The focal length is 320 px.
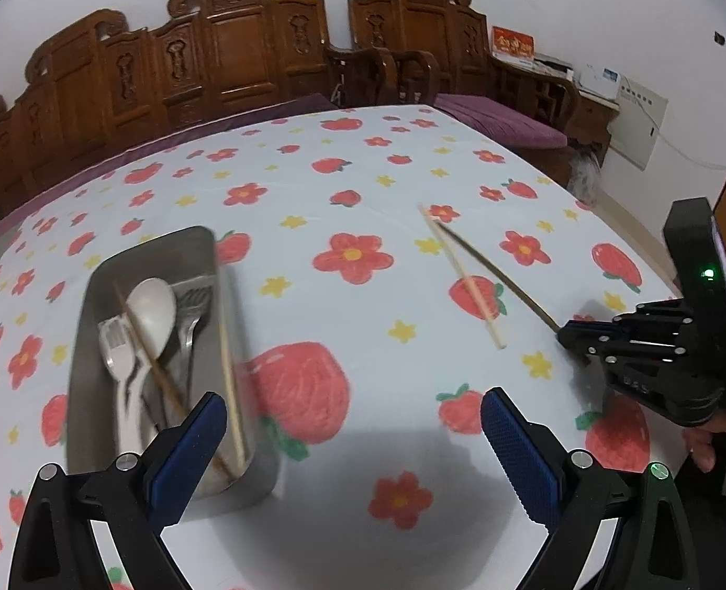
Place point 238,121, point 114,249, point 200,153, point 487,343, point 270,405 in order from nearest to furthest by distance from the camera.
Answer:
point 270,405 → point 487,343 → point 114,249 → point 200,153 → point 238,121

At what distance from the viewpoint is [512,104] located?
1.176 metres

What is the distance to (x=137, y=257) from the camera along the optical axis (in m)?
0.225

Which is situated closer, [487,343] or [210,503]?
[210,503]

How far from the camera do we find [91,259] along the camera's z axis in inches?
11.61

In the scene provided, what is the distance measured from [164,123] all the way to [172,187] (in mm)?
868

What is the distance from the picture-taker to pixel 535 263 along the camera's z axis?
0.292 metres

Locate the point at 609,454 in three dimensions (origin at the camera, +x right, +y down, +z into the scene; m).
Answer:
(0.180, 0.113, 0.161)

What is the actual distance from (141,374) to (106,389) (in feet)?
0.138

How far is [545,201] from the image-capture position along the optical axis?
38.0 cm

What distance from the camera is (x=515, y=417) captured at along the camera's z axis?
0.088 metres

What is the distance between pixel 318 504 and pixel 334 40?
57.85 inches

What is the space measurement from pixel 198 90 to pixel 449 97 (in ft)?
3.338

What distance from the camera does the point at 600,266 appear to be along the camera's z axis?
0.296 meters

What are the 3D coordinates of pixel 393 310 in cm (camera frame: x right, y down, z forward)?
(2.4, 1.2, 24.9)

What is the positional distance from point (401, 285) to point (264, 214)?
0.177 m

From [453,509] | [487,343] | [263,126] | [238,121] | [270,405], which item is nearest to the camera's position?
[453,509]

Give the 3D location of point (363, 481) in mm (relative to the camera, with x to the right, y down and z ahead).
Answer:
(1, 107, 163)

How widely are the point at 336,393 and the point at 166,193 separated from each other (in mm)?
388

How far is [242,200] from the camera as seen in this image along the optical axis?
36.0cm

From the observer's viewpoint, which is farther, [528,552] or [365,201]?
[365,201]

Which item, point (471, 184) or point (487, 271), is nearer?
point (487, 271)

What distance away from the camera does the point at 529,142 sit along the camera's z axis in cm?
88.3
